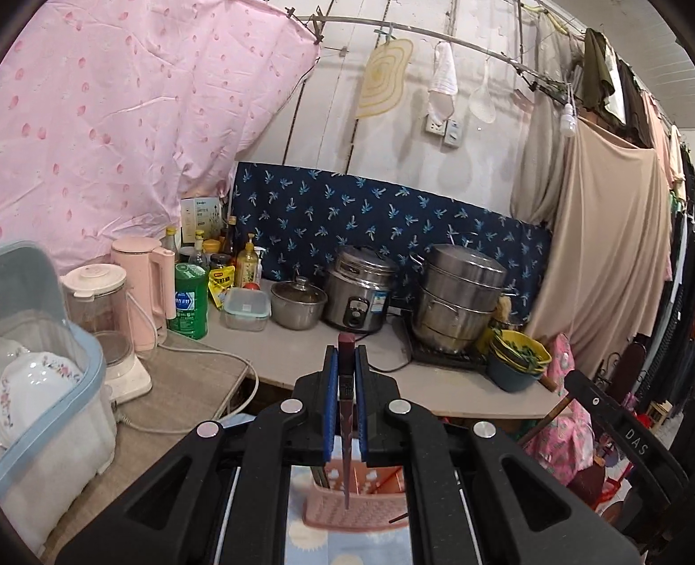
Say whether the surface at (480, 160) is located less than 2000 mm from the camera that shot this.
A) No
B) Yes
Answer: B
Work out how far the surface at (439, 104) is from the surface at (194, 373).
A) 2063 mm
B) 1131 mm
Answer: B
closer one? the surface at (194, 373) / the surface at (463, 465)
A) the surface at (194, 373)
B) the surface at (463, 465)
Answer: B
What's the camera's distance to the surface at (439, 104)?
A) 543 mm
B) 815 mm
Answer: B
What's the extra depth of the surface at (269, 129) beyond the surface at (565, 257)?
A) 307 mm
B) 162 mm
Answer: B
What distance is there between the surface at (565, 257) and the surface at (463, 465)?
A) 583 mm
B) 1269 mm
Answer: B
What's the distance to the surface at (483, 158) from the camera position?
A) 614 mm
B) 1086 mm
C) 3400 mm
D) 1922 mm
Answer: B
